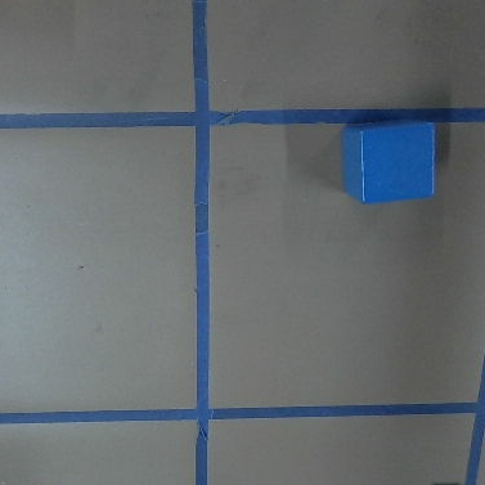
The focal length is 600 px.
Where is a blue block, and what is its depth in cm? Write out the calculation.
Location: (386, 156)
Edge pixels: (342, 162), (434, 162)
Size in the image = 434 - 342 = 92 px
True size ≈ 6.2 cm
Distance from the camera = focal length × true size / size in the image = 600 × 6.2 / 92 = 40.4 cm
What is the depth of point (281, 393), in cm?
49.7
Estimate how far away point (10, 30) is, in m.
0.408
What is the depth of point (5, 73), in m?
0.416
